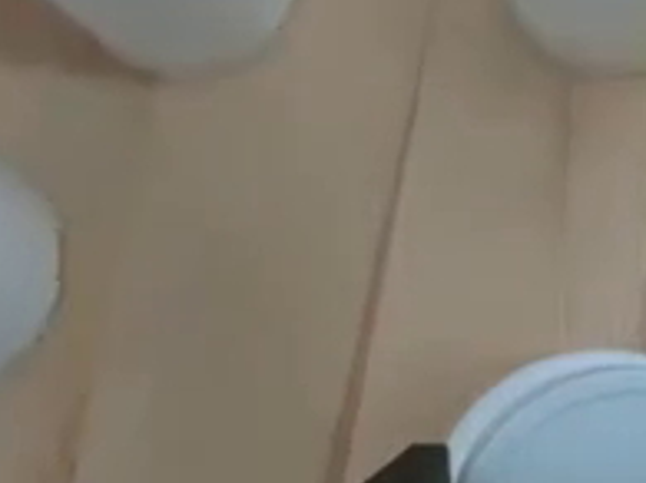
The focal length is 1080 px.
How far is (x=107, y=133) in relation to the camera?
0.19m

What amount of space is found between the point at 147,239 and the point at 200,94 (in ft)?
0.09

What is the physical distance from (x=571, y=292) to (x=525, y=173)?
0.02 meters

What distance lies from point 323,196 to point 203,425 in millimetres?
43

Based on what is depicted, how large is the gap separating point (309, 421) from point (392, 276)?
0.03 metres

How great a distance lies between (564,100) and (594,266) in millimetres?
29

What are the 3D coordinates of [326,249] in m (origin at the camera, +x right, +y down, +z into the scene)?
(0.001, 0.002, 0.186)

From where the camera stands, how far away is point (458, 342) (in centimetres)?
18.0

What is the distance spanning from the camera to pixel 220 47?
0.596 feet

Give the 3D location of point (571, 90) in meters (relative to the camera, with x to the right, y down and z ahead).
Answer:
(0.043, -0.026, 0.183)

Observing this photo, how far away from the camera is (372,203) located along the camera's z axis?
0.19 meters

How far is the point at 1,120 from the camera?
19.6cm

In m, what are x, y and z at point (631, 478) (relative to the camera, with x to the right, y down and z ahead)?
(0.029, 0.022, 0.097)

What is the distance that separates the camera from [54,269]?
0.623 ft

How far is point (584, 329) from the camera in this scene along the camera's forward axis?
17.8 centimetres

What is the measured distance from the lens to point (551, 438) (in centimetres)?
10.0

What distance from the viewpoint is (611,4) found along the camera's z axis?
15.1cm

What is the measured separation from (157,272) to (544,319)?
66 mm
